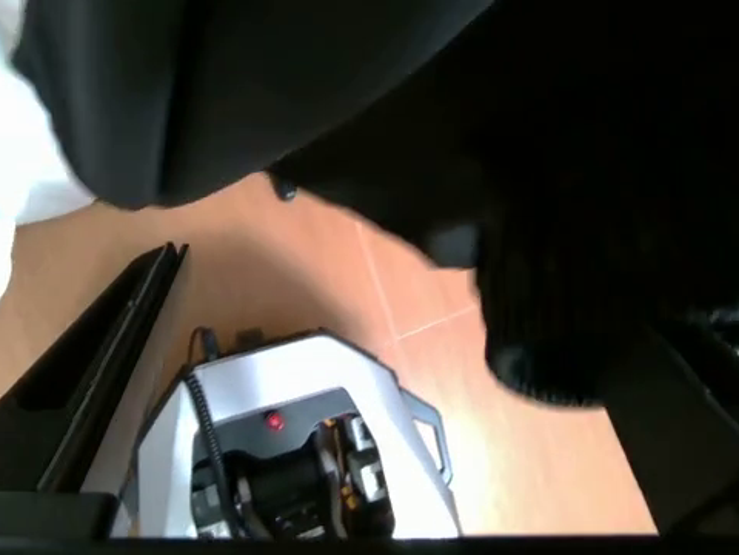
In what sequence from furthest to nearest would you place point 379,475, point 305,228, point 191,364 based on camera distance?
point 305,228
point 379,475
point 191,364

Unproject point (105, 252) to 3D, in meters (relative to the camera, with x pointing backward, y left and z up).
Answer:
(-0.992, 0.538, 0.052)

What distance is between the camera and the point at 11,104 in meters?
0.365

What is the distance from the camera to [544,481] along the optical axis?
1.319 meters

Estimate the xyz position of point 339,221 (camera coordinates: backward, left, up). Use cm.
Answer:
(-114.4, 6.8, 12.8)

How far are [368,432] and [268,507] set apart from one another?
9.00 inches

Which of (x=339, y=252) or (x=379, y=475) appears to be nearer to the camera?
(x=379, y=475)

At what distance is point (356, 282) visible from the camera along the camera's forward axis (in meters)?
1.162

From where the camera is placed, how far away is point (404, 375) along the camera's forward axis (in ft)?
3.931

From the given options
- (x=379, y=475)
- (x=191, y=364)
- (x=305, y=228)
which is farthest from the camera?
(x=305, y=228)

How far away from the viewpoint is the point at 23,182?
1.562 feet

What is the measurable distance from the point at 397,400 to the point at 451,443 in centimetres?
39.7

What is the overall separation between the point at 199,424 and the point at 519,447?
84.8 centimetres

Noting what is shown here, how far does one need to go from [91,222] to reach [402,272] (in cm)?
68.3

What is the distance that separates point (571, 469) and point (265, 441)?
89.5 centimetres

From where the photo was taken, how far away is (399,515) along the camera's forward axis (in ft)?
3.018

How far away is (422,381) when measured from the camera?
1214mm

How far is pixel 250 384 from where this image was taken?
0.827 m

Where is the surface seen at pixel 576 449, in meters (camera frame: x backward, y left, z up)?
(-1.353, -0.541, -0.450)

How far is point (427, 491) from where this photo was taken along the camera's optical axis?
0.925 metres

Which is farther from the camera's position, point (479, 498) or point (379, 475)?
point (479, 498)

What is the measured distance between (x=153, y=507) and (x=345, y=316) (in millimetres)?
550

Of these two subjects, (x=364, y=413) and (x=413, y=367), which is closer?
(x=364, y=413)
